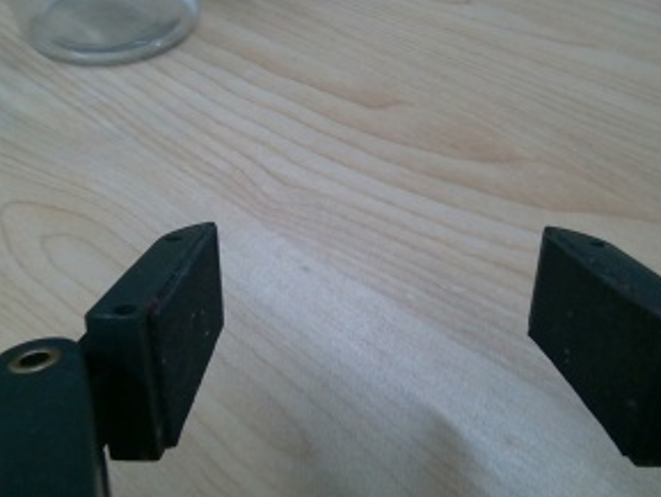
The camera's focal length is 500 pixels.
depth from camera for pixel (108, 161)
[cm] About 17.3 centimeters.
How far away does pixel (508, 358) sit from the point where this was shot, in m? About 0.135 meters.
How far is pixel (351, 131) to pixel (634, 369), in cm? About 13.6 centimeters.
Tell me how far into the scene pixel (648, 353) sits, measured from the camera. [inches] About 2.8 inches.
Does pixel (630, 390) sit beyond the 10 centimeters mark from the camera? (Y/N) N.
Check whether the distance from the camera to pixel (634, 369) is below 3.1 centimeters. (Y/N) N.
